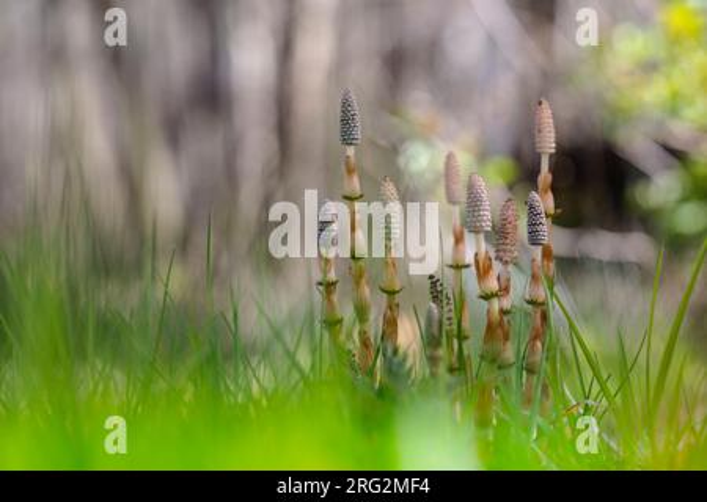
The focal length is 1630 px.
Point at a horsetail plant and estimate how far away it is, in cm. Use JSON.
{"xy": [355, 228], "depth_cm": 75.4}
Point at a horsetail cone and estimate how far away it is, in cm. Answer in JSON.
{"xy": [508, 234], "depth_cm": 72.9}
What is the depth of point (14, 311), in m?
0.767
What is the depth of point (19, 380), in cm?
74.8
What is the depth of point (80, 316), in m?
0.765
